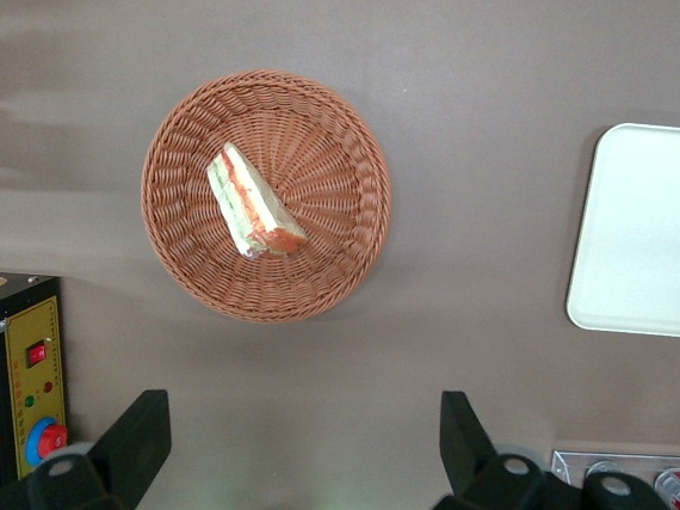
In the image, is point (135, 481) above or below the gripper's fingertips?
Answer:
Below
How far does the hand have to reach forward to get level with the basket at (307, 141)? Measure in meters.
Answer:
Roughly 0.423 m
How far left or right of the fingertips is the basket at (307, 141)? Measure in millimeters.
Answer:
Left by 29 mm
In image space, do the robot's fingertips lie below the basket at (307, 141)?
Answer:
Yes
